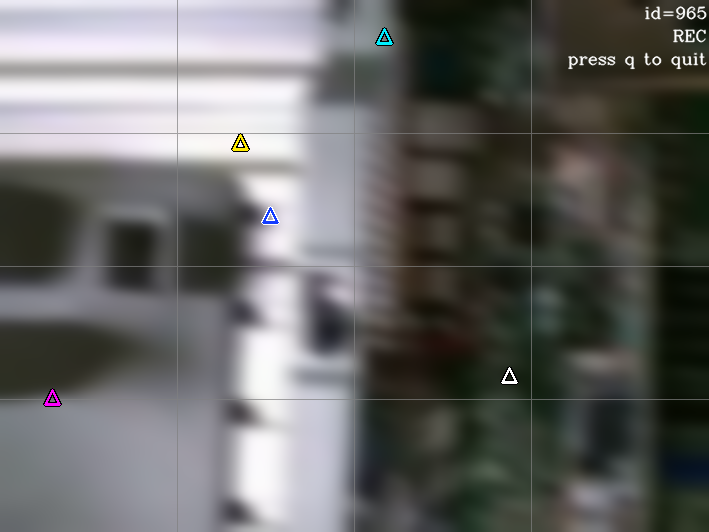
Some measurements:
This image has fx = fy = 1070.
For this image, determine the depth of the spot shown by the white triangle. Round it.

16 inches

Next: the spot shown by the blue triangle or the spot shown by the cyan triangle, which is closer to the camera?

the spot shown by the cyan triangle

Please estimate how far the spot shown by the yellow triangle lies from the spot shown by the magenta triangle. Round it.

5 inches

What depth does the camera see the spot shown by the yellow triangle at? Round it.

17 inches

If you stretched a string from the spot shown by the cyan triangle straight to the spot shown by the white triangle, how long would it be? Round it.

6 inches

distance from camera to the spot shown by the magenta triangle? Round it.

18 inches

